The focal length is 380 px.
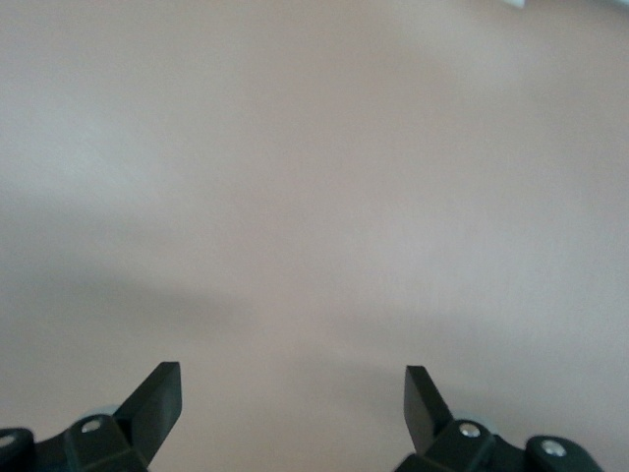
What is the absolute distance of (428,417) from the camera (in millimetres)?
117

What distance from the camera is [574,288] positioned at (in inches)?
15.37

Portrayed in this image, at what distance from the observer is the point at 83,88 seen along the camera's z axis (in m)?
0.34

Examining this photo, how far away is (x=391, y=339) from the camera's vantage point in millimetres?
368

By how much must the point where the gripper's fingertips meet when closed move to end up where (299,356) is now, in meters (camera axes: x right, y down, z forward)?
(-0.007, 0.047, 0.194)

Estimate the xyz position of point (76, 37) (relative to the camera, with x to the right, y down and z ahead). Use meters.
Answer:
(-0.216, -0.181, 0.337)

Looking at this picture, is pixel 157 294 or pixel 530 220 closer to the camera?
pixel 157 294

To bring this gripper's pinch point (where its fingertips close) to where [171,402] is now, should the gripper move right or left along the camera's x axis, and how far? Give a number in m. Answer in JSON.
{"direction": "left", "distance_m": 0.044}

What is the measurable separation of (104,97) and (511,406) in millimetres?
490

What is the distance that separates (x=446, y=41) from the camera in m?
0.38

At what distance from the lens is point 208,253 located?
0.35m

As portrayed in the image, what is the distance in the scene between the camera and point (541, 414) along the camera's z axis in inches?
15.17

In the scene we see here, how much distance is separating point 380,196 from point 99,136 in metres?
0.26

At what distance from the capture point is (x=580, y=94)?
393 millimetres

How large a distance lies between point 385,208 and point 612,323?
27.1 cm

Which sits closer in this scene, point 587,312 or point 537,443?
point 537,443

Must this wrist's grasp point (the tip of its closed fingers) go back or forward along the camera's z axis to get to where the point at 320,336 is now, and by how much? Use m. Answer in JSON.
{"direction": "forward", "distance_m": 0.196}

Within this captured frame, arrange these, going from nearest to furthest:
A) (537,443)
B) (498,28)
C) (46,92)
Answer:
(537,443)
(46,92)
(498,28)

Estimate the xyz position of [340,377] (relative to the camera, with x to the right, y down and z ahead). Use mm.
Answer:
(22, 130, 362)

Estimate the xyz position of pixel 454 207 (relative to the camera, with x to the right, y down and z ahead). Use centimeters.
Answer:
(13.6, -3.2, 37.6)

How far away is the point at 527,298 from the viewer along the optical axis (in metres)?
0.38

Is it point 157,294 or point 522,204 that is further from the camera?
point 522,204

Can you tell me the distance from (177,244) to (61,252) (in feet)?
0.33

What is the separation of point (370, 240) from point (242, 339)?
15.2 cm

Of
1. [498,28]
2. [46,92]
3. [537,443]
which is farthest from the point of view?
[498,28]

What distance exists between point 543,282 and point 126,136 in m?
0.43

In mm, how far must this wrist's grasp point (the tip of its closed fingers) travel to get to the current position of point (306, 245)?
204
